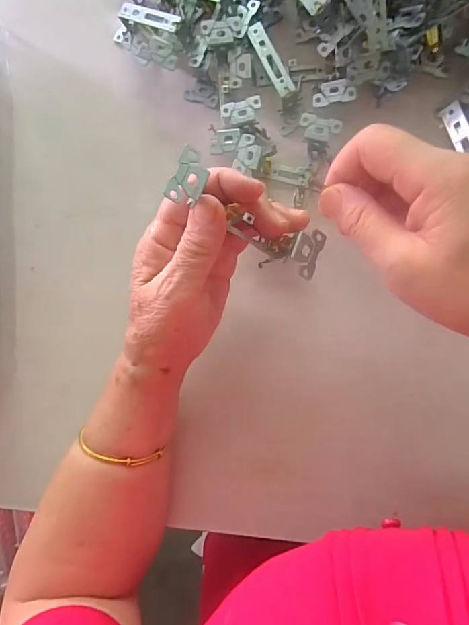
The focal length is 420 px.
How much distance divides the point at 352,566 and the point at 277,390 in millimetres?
141

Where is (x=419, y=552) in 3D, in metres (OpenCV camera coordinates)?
(0.101, 0.131, 0.228)

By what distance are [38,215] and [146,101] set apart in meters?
0.15

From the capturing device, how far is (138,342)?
0.27 m

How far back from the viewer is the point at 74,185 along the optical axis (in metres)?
0.39

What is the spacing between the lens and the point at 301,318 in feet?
1.12

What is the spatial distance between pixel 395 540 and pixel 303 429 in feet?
0.37

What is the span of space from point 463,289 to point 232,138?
0.23 m

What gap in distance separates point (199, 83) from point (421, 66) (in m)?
0.19

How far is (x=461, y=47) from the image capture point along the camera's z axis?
1.037ft

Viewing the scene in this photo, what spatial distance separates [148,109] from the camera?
0.38 m

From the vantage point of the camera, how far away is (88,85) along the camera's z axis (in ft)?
1.29

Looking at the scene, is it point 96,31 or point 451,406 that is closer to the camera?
point 451,406

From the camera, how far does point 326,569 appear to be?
23.0 centimetres

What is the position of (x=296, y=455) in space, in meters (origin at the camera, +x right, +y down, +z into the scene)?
(0.051, 0.118, 0.343)

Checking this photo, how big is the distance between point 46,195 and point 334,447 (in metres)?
0.34

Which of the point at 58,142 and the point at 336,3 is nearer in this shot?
the point at 336,3

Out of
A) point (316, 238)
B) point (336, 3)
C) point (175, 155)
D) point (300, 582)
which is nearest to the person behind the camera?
point (300, 582)

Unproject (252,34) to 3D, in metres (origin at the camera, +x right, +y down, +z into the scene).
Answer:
(0.015, -0.229, 0.344)

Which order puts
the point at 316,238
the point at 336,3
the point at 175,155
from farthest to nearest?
the point at 175,155 → the point at 336,3 → the point at 316,238

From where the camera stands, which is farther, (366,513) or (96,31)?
(96,31)

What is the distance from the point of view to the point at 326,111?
345 millimetres

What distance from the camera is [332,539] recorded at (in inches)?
9.98
